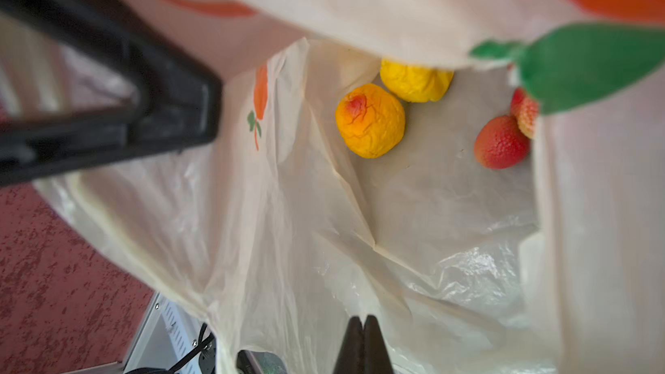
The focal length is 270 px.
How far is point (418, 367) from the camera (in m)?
0.21
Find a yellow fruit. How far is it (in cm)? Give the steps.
Location: (370, 113)
Opposite edges: (351, 92), (391, 148)
Apparent size = √((391 - 351)² + (148 - 92)²) = 69 px
Physical size ≈ 5.6 cm
Distance = focal length · physical size / apparent size = 270 · 5.6 / 69 = 21.9 cm
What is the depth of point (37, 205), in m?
0.37
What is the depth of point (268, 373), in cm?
31.7
